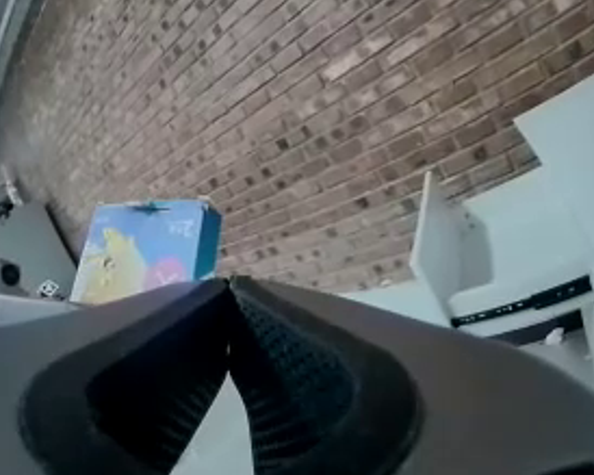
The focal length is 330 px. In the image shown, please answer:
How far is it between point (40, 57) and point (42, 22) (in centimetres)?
24.0

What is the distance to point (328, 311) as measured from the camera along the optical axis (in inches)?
3.82

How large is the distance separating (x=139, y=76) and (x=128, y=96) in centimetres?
13.3

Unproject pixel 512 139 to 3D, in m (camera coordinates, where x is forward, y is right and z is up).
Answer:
(0.825, 0.595, 0.220)

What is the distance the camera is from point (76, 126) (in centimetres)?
155.8

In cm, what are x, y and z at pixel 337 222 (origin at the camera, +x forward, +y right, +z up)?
(117.6, 13.8, 5.0)

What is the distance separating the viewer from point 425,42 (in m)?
0.763

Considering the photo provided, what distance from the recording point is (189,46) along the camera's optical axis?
1021mm

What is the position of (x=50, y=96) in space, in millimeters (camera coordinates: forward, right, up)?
(1548, -1530, 784)

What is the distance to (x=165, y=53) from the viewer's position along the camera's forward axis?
1071 millimetres

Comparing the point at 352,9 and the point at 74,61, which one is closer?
the point at 352,9

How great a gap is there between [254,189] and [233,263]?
41.9 cm

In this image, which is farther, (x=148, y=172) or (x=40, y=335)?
(x=148, y=172)

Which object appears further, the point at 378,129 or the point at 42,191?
the point at 42,191

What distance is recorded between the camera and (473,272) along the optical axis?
72.9 cm

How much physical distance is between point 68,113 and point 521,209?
2129 mm

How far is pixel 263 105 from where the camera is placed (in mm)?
1041

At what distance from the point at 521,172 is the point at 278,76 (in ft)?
2.549

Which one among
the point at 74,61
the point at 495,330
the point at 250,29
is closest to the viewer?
the point at 495,330

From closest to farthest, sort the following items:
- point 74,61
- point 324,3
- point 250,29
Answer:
point 324,3
point 250,29
point 74,61

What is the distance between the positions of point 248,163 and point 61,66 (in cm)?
132.4

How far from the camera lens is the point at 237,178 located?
4.113 feet

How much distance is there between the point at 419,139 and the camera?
920 mm
